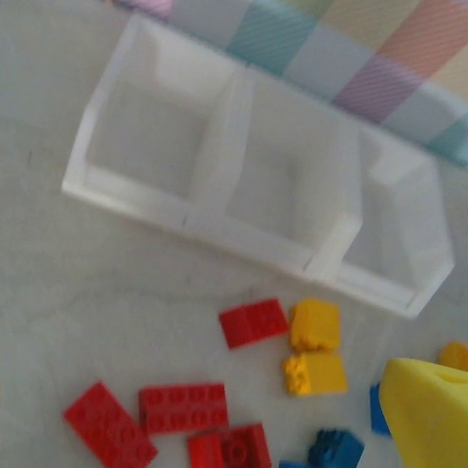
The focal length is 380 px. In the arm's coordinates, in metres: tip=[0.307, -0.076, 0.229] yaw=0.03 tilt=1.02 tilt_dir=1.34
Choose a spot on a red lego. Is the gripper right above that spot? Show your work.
Red lego: pixel (116, 439)
Where the gripper would land: (76, 425)
Gap right in the image: about 0.027 m
Gap up in the image: about -0.008 m
Image right, in the arm's axes = (cos(yaw), sin(yaw)) = (cos(0.03), sin(0.03)) = (1.000, 0.030)
Image up, in the arm's axes = (-sin(yaw), cos(yaw)) = (-0.030, 1.000)
Move = gap right * image right + gap up * image up = 0.027 * (1.000, 0.030) + (-0.008) * (-0.030, 1.000) = (0.027, -0.007) m
Target = tip + move = (0.307, -0.076) + (0.027, -0.007) = (0.334, -0.083) m
Length of the move = sqrt(0.027^2 + (-0.007)^2) = 0.028 m
Lined up (within 0.02 m)? 0.028 >= 0.02, so no
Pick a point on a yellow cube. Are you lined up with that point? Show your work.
Yellow cube: pixel (315, 322)
Where the gripper would land: (76, 425)
Gap right in the image: about 0.192 m
Gap up in the image: about 0.082 m
Image right, in the arm's axes = (cos(yaw), sin(yaw)) = (cos(0.03), sin(0.03)) = (1.000, 0.030)
Image up, in the arm's axes = (-sin(yaw), cos(yaw)) = (-0.030, 1.000)
Move = gap right * image right + gap up * image up = 0.192 * (1.000, 0.030) + 0.082 * (-0.030, 1.000) = (0.190, 0.088) m
Target = tip + move = (0.307, -0.076) + (0.190, 0.088) = (0.497, 0.012) m
Length of the move = sqrt(0.190^2 + 0.088^2) = 0.209 m
Lined up (within 0.02 m)? 0.209 >= 0.02, so no
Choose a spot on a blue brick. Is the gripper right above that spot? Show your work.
Blue brick: pixel (337, 448)
Where the gripper would land: (76, 425)
Gap right in the image: about 0.197 m
Gap up in the image: about -0.015 m
Image right, in the arm's axes = (cos(yaw), sin(yaw)) = (cos(0.03), sin(0.03)) = (1.000, 0.030)
Image up, in the arm's axes = (-sin(yaw), cos(yaw)) = (-0.030, 1.000)
Move = gap right * image right + gap up * image up = 0.197 * (1.000, 0.030) + (-0.015) * (-0.030, 1.000) = (0.197, -0.009) m
Target = tip + move = (0.307, -0.076) + (0.197, -0.009) = (0.504, -0.085) m
Length of the move = sqrt(0.197^2 + (-0.009)^2) = 0.197 m
Lined up (within 0.02 m)? 0.197 >= 0.02, so no
